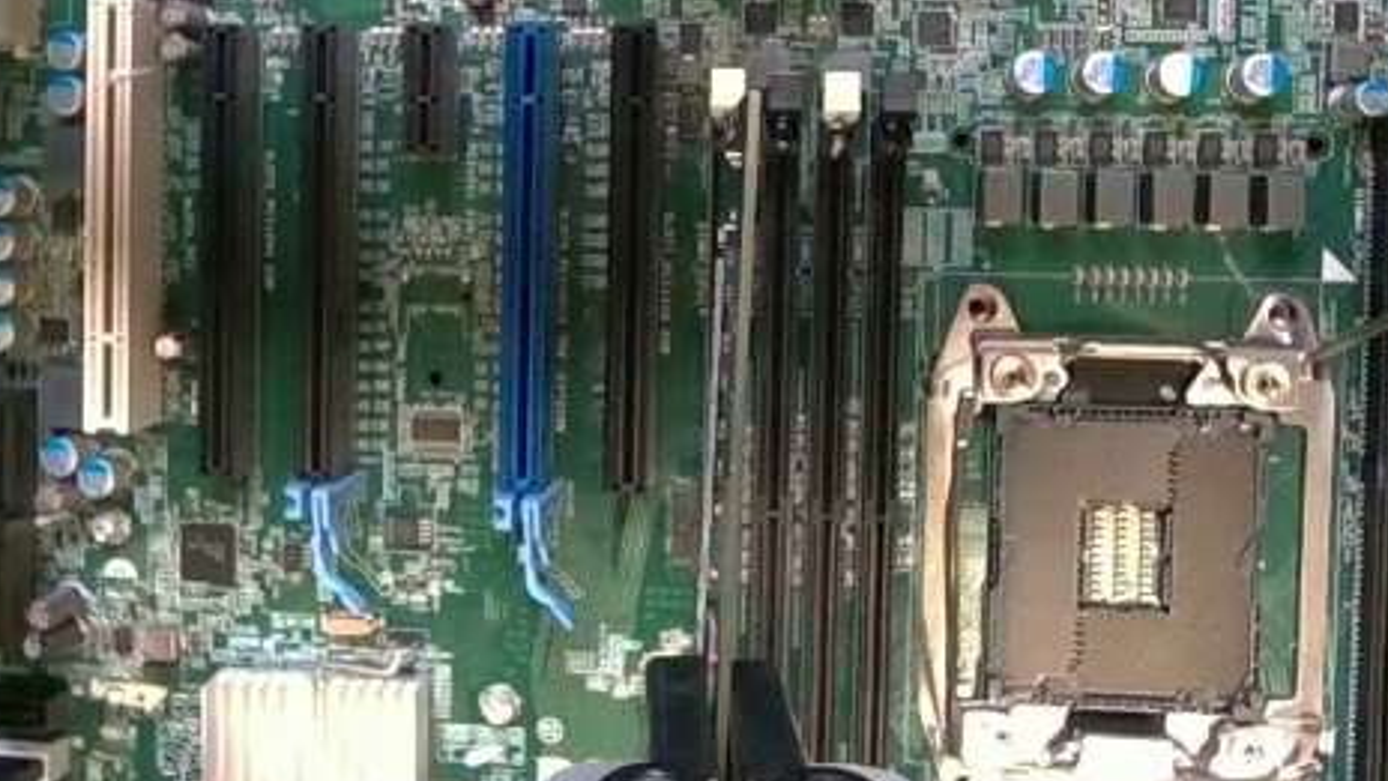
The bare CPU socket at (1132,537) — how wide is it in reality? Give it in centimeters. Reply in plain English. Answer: To fit around the bare CPU socket at (1132,537), the fingers should spread 4.8 centimeters.
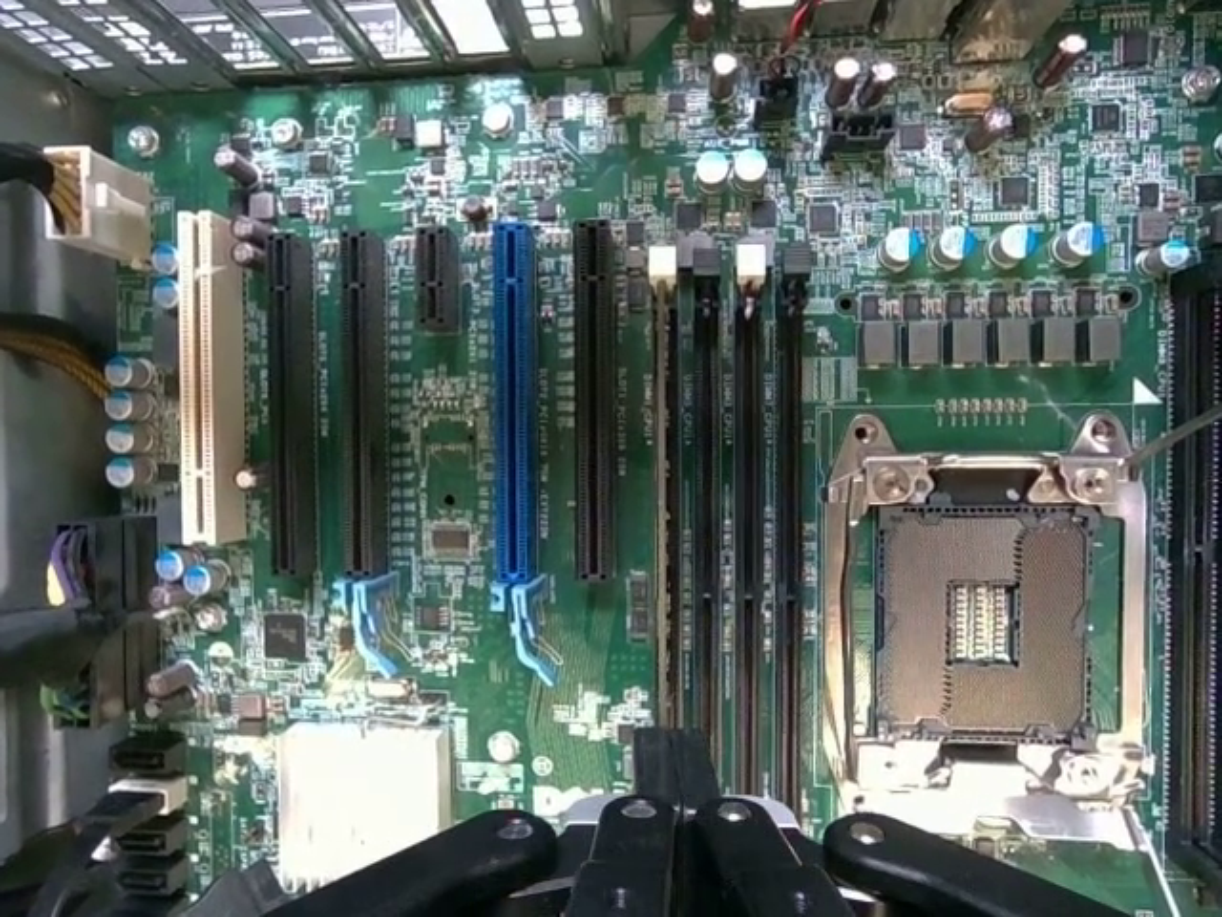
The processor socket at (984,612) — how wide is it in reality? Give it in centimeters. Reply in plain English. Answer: To fit around the processor socket at (984,612), the fingers should spread 7.8 centimeters.
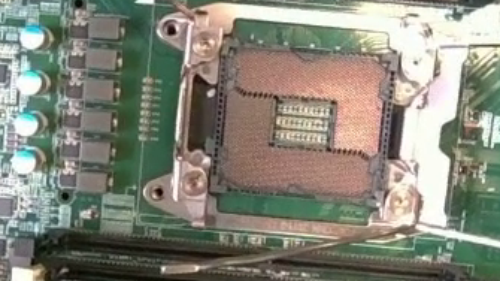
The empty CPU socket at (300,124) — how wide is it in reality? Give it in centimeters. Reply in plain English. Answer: To fit around the empty CPU socket at (300,124), the fingers should spread 5.8 centimeters.
